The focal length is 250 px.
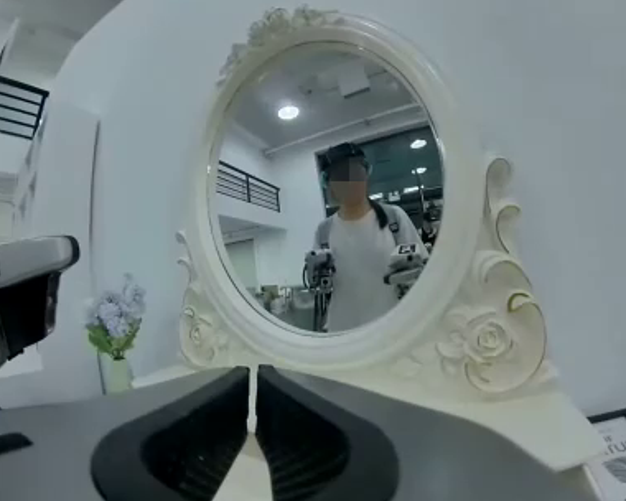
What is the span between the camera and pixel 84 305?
411 mm

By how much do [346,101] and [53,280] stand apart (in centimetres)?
51.8

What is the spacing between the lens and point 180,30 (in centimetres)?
61.6

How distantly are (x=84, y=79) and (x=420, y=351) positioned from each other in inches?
89.34

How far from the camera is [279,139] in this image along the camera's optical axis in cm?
49.7

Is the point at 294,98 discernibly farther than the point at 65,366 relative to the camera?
No

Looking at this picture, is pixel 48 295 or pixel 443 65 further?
pixel 443 65

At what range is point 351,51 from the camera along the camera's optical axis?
1.349ft

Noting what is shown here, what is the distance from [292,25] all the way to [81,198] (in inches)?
41.53

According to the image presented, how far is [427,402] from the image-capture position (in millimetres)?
334

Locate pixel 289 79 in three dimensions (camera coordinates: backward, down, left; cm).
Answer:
(-47.5, -36.8, 3.9)

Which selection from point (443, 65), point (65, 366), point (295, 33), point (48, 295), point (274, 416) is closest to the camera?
point (274, 416)

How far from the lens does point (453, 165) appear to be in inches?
12.85

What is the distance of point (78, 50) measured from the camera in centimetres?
128.5

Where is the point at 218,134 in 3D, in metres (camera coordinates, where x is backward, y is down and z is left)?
(-0.526, -0.278, 0.216)

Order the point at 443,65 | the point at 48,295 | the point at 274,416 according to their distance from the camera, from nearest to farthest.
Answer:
the point at 274,416
the point at 48,295
the point at 443,65

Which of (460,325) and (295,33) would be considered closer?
(460,325)

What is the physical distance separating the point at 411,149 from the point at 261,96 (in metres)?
0.348

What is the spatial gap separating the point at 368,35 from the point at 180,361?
0.802m

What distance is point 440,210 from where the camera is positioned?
1.164ft

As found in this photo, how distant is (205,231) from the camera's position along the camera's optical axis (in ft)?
1.659

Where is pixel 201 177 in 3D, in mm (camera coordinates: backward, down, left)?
(-522, -172, 253)

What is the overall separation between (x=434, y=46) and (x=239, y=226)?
493mm
